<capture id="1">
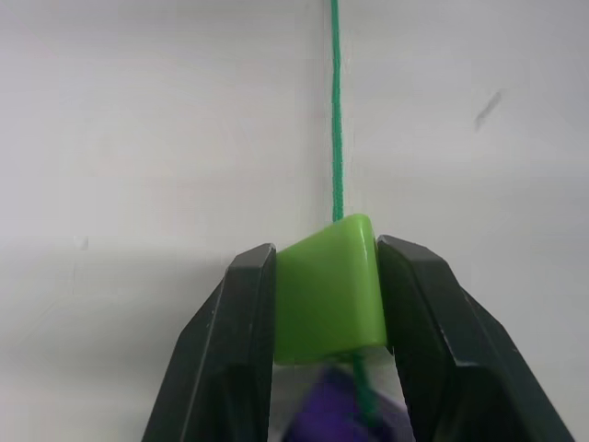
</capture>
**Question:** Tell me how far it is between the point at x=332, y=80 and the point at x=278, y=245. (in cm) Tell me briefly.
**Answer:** Just about 5.9cm.

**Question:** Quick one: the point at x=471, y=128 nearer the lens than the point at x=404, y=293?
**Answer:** no

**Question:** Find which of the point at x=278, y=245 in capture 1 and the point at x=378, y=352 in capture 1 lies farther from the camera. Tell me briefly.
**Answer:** My answer is the point at x=278, y=245 in capture 1.

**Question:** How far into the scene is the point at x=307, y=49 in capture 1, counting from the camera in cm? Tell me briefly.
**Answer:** The point at x=307, y=49 in capture 1 sits about 12.8cm away.

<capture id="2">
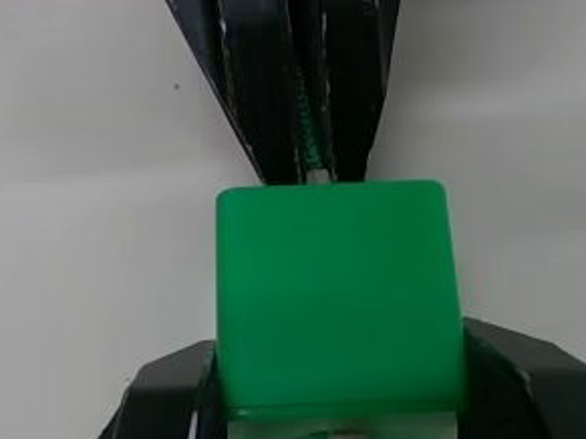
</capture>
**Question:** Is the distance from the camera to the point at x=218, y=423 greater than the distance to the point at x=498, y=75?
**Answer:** no

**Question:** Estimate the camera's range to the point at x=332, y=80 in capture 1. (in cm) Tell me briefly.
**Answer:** It's roughly 12.3cm from the lens.

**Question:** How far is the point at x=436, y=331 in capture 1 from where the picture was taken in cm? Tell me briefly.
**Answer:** About 6.1cm.

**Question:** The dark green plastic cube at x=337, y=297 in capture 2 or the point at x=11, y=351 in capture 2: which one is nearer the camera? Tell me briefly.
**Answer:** The nearer one is the dark green plastic cube at x=337, y=297 in capture 2.

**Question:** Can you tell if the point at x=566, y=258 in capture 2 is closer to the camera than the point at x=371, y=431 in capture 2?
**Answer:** no

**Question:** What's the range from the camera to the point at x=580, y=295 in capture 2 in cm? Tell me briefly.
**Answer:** I'd say 10.9cm.

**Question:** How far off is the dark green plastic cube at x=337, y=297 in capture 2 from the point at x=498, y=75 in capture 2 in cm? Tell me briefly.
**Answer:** Somewhere around 5.3cm.

